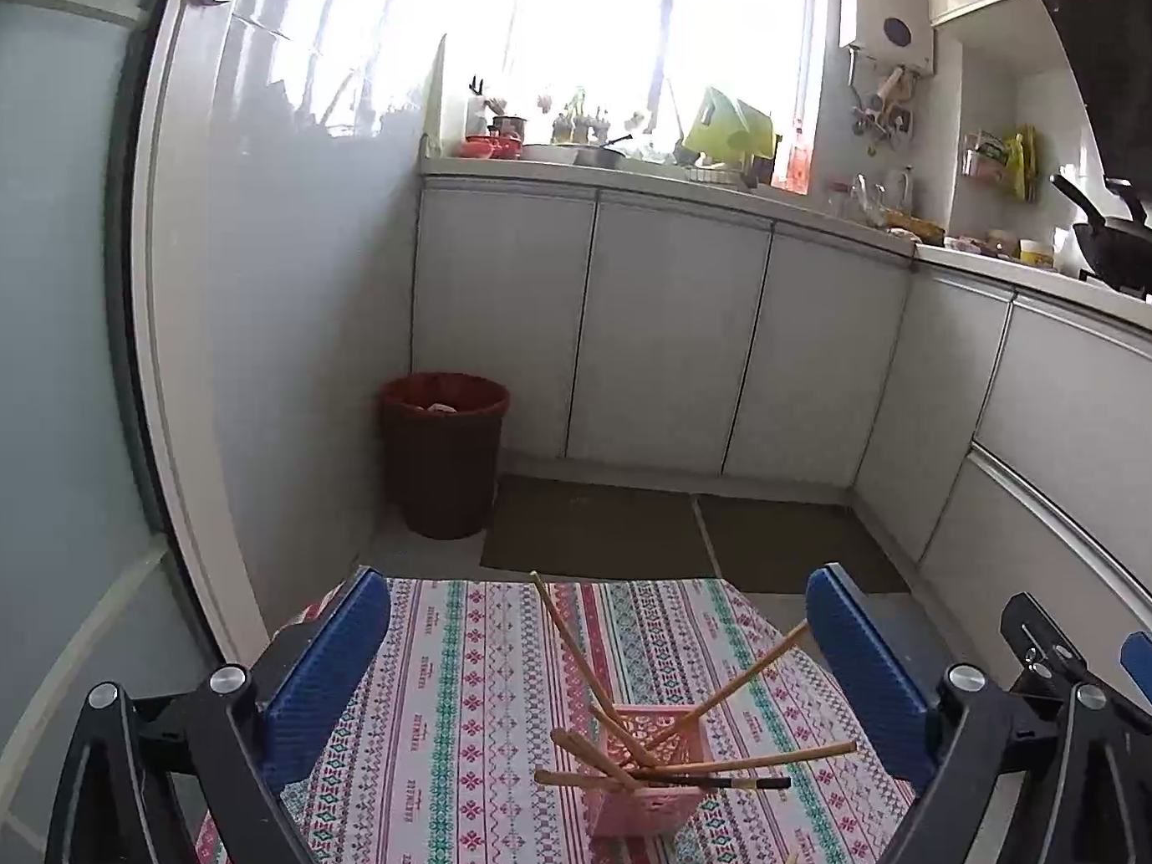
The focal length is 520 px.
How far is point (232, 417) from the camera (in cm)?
49.4
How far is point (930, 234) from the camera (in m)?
1.175
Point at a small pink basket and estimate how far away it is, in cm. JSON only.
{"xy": [648, 799], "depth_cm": 27.5}
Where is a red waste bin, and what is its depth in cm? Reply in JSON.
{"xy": [443, 452], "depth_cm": 96.2}
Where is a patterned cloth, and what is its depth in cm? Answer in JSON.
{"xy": [468, 761], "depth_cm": 35.6}
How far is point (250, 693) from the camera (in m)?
0.062
